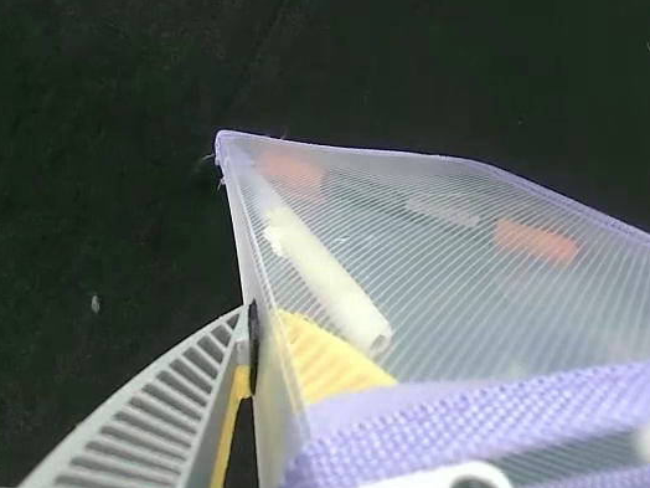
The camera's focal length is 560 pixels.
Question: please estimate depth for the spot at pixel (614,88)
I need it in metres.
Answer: 0.318 m.

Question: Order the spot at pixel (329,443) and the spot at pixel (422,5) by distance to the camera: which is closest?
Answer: The spot at pixel (329,443).

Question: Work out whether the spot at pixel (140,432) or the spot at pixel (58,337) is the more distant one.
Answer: The spot at pixel (58,337).

